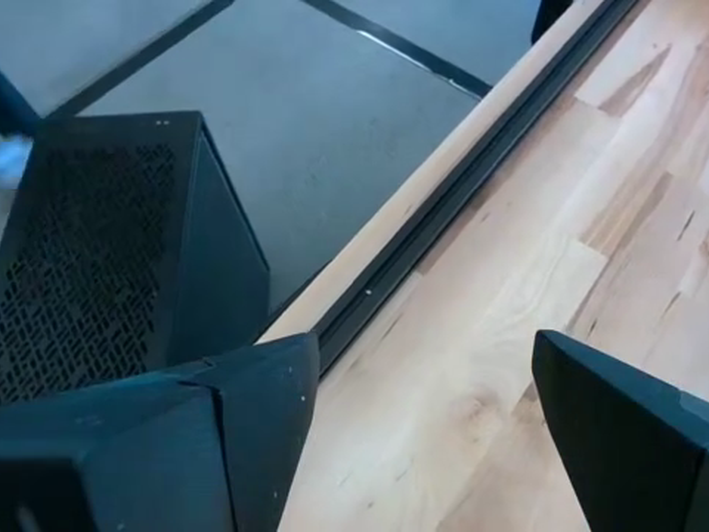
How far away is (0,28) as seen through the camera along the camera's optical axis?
175.3 cm

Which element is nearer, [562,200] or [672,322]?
[672,322]

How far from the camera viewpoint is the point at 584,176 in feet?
1.094

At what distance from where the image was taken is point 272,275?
4.141 ft

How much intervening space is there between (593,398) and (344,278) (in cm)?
21.8

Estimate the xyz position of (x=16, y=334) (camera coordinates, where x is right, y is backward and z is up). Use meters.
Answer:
(-0.404, -0.591, -0.083)

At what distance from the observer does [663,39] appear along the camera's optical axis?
0.396 m

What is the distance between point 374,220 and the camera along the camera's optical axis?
317mm

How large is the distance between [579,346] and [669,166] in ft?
1.044

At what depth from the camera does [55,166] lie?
708 millimetres

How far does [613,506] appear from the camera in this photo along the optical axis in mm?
73

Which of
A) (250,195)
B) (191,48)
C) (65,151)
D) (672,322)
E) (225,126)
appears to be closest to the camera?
(672,322)

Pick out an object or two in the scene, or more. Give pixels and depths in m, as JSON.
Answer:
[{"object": "black perforated box", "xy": [83, 251], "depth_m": 0.641}]

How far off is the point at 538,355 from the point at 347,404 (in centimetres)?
18.2

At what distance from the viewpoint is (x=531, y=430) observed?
0.841ft

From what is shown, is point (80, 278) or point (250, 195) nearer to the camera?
point (80, 278)

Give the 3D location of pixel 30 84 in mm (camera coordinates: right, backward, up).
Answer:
(-1056, -1616, 591)

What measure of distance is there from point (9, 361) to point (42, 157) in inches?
12.08
